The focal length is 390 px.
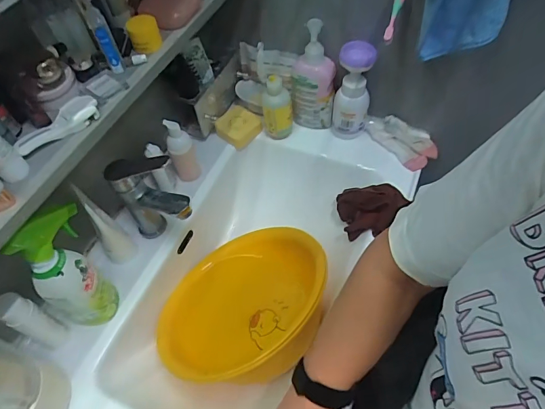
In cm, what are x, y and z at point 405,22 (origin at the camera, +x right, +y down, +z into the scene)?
(22.2, -30.4, 65.0)

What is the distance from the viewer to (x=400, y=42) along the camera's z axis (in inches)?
27.06

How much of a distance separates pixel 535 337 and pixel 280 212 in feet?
2.15

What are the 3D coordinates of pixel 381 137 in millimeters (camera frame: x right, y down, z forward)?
(233, -142, 830)

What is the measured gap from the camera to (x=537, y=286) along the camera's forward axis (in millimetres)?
230

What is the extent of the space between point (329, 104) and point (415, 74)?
174 mm

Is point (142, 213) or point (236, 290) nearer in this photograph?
point (142, 213)

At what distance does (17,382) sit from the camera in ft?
1.61

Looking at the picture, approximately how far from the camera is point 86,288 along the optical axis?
0.56 m

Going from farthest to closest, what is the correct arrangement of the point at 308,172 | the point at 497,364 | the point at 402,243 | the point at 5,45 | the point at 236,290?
the point at 308,172 > the point at 236,290 > the point at 5,45 > the point at 402,243 > the point at 497,364

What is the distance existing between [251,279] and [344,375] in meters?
0.41

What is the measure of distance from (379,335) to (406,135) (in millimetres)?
540

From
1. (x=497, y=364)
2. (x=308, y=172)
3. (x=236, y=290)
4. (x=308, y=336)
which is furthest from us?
(x=308, y=172)

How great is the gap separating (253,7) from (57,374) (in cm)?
69.7

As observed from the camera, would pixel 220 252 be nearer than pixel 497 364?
No

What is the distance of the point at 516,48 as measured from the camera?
0.60m

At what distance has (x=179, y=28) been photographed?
56.3cm

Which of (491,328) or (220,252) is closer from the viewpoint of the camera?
(491,328)

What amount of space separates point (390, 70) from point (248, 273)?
1.576ft

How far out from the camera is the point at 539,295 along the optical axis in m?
0.23

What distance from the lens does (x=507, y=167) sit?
0.876 ft

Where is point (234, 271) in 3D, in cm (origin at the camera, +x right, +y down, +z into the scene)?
(-7.7, 13.6, 78.7)

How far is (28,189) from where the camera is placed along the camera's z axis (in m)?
0.41
